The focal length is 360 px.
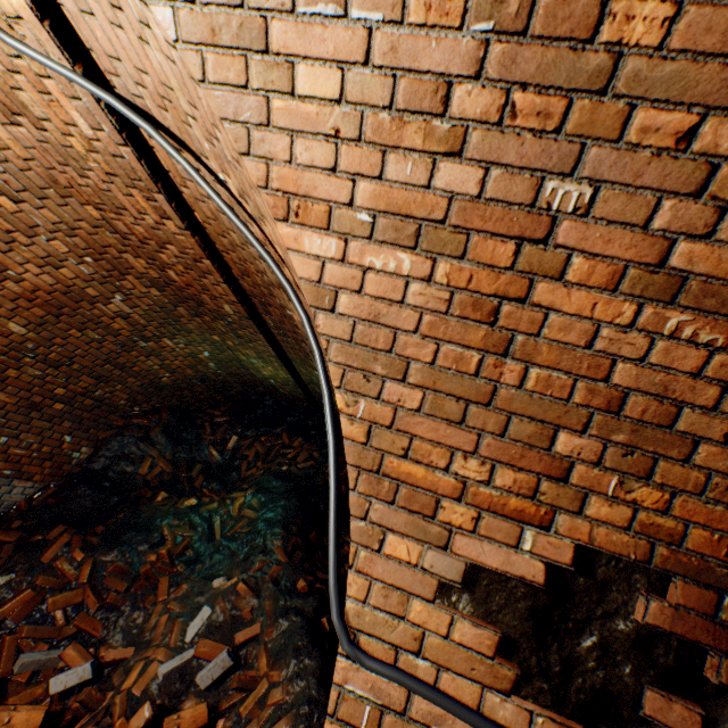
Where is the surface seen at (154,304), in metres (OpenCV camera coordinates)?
(-2.37, -0.68, 4.12)

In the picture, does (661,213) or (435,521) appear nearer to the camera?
(661,213)

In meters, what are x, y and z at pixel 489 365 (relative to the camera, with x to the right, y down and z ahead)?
(0.44, 0.01, 1.26)

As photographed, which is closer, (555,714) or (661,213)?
(661,213)

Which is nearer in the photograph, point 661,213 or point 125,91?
point 661,213

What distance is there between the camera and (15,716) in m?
2.80

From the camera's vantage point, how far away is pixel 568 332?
1171mm

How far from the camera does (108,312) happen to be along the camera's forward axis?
4078mm

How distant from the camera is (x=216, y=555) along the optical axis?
4395 mm

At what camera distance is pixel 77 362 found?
4465 millimetres

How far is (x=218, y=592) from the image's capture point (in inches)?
151

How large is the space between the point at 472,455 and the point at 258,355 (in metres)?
3.88

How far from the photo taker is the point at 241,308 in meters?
3.50

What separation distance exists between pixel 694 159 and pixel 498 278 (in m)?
0.53

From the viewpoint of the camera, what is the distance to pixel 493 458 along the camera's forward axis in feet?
4.29

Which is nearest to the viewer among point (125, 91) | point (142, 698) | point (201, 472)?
point (125, 91)

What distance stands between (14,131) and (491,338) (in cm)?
313

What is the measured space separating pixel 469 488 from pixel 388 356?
57 centimetres

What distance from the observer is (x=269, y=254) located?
5.69 ft

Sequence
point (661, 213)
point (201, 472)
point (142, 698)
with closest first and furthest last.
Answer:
point (661, 213) → point (142, 698) → point (201, 472)

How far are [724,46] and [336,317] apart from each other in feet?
3.89

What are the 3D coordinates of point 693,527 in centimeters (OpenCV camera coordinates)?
(108, 53, 119)

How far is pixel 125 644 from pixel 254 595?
4.06 ft
